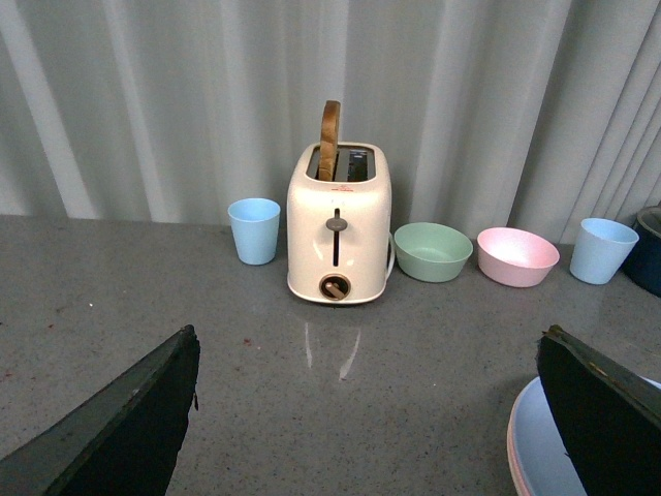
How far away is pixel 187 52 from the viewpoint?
0.610 metres

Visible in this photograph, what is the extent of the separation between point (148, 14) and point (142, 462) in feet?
2.173

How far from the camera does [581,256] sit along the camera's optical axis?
25.02 inches

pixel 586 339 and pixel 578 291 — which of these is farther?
pixel 578 291

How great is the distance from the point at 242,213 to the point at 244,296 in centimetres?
14.4

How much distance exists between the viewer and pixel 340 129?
66.4 cm

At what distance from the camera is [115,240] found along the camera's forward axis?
0.696 m

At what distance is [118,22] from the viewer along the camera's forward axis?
0.559 metres

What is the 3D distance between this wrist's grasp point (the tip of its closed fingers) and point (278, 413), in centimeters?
34.6

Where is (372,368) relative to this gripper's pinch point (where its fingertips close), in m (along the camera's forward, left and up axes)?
(0.368, -0.039, -0.108)

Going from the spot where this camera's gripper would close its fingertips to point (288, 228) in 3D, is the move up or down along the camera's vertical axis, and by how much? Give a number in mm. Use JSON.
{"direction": "up", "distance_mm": 53}

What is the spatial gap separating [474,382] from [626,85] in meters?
0.483

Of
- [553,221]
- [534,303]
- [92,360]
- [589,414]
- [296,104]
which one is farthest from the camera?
[553,221]

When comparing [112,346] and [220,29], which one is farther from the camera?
[220,29]

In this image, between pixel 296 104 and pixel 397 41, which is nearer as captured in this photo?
pixel 397 41

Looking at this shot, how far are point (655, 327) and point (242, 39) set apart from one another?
68.9 centimetres

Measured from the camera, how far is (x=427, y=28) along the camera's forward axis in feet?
1.895

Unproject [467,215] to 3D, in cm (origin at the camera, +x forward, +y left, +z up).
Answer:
(72.8, -24.2, 6.9)

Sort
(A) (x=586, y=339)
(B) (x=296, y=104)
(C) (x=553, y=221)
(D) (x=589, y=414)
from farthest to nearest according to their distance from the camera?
(C) (x=553, y=221)
(B) (x=296, y=104)
(A) (x=586, y=339)
(D) (x=589, y=414)

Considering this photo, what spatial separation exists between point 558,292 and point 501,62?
0.348m

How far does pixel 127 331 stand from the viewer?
1.665ft

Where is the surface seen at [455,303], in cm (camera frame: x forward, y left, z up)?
(58.1, -17.7, -6.9)

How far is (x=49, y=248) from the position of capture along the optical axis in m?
0.668

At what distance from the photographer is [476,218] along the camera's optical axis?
28.26 inches

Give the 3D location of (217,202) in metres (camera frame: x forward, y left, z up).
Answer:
(0.747, 0.204, 0.095)

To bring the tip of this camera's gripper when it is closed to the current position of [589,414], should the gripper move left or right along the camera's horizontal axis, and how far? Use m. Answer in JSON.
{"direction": "right", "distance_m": 0.043}

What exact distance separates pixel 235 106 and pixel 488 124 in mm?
389
